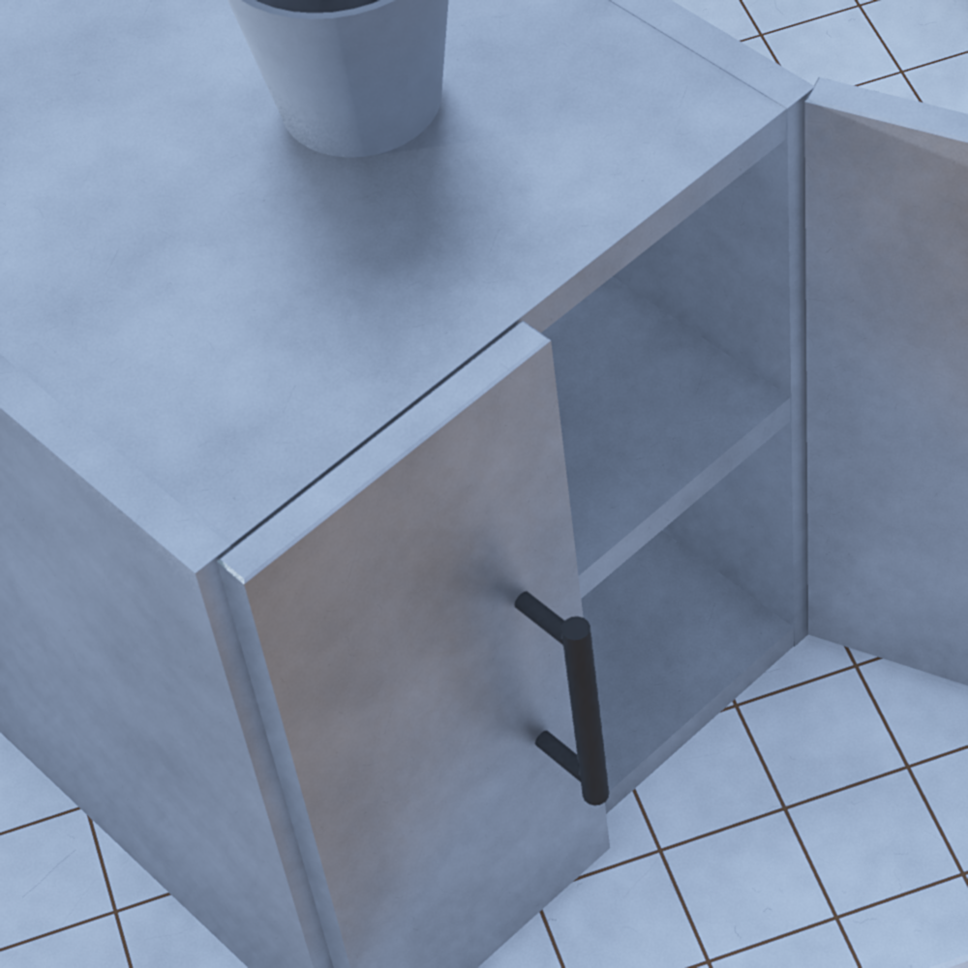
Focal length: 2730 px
In this picture, how far from the camera is the spot at (31, 291), in millimetres? No need to be exact.
Answer:
987 mm.
The spot at (12, 243) is how far from the spot at (596, 649), in millimetres? No need to be exact.
Answer:
385 mm.
What's the distance to the spot at (688, 922) from the camera position, in millimetres? No need to be exact.
Answer:
1191 mm.
What's the length of the vector from the spot at (576, 480) to the spot at (31, 291), in millimetres? No need to be exact.
Answer:
251 mm.
how far is the spot at (555, 642) from the spot at (640, 156) in real life
[millimetres] No need to be exact.
Answer:
198 mm.
Of the spot at (12, 243) and the spot at (596, 649), which has the smaller depth?
Answer:
The spot at (12, 243).
The spot at (555, 642) — depth, in millimetres? No need to be exact.
Answer:
1073 mm.
